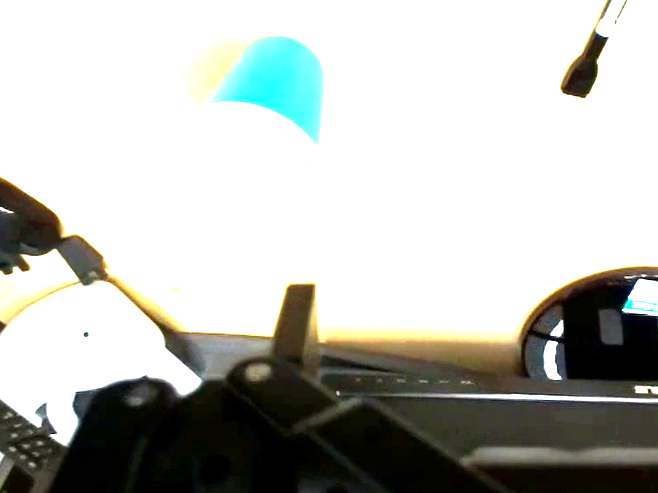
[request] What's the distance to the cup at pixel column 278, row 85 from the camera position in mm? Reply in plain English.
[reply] 387 mm, roughly.
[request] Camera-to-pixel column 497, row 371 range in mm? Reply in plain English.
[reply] 674 mm.
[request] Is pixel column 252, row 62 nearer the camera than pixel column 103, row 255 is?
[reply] Yes
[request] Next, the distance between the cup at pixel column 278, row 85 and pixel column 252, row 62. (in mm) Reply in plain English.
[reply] About 40 mm, straight-line.
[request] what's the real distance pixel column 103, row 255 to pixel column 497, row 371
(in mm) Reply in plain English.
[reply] They're about 408 mm apart.
